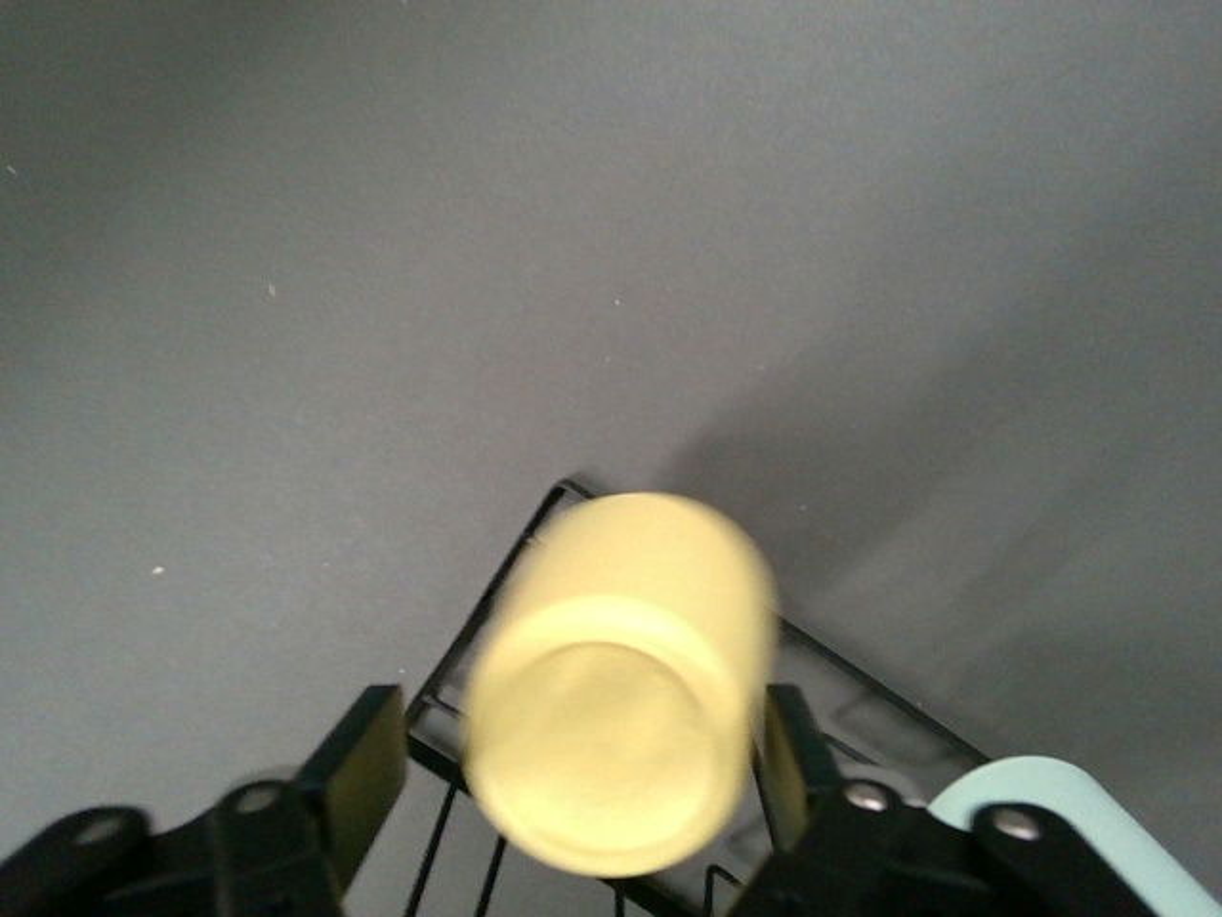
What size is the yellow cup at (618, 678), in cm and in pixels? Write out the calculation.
Real span ≈ 8.7 cm
Edge pixels: (570, 872), (664, 496)
Span in the image = sqrt((664 - 570)^2 + (872 - 496)^2) = 388 px
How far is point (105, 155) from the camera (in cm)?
28.7
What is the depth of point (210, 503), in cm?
30.2
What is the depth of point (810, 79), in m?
0.27
